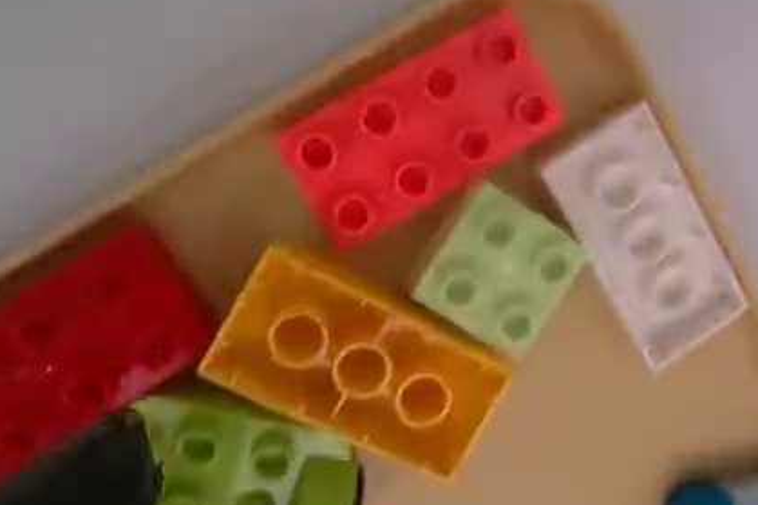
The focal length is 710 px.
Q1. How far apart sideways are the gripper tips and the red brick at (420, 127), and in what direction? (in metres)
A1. left 0.012 metres

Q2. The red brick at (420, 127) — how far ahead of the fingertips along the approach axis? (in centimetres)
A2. 8.7 centimetres

